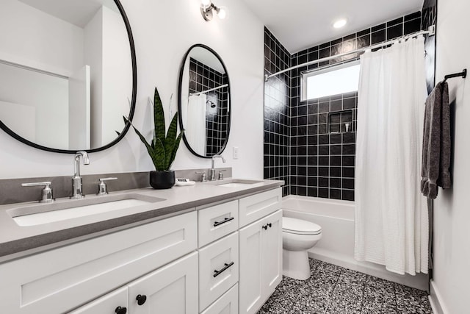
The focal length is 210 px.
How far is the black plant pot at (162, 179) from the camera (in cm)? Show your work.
Edge pixels: (149, 179), (175, 179)
Actual size ~ 14.8 cm
Size in pixels = 175 - 149 = 26 px
Depth = focal length * actual size / size in pixels = 210 * 14.8 / 26 = 119.5 cm
